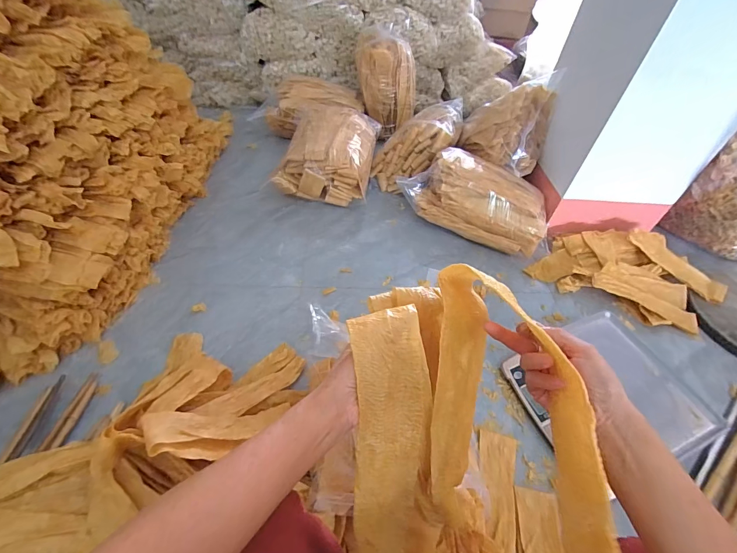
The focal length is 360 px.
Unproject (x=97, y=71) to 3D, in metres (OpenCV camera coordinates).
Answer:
(-0.743, -0.561, 0.980)

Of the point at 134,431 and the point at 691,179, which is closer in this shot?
the point at 134,431

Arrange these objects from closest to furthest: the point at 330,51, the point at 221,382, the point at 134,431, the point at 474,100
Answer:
the point at 134,431 < the point at 221,382 < the point at 330,51 < the point at 474,100

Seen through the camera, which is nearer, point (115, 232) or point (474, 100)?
point (115, 232)

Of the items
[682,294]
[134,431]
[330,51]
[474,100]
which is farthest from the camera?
[474,100]

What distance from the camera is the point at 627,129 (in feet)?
4.021

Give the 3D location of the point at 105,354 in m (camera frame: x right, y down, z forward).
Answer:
(-0.641, 0.190, 0.874)

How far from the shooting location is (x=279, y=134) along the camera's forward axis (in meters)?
1.506

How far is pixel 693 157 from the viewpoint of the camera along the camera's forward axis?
1113 mm

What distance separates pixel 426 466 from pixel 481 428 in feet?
1.494

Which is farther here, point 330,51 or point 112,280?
point 330,51

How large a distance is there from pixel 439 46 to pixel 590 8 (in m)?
0.730

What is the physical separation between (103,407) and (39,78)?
751 millimetres

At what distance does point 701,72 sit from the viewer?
100.7cm

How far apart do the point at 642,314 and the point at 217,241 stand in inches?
51.86

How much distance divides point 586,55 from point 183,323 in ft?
4.555

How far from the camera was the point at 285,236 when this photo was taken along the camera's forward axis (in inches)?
46.26

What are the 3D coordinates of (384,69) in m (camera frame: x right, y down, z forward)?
(0.063, -0.819, 1.415)

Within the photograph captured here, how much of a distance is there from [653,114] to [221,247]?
1.449 m

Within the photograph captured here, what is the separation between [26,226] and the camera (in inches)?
30.79

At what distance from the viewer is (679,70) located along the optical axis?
1040 millimetres

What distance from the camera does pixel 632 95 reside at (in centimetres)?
116.5

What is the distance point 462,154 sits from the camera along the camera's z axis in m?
1.200
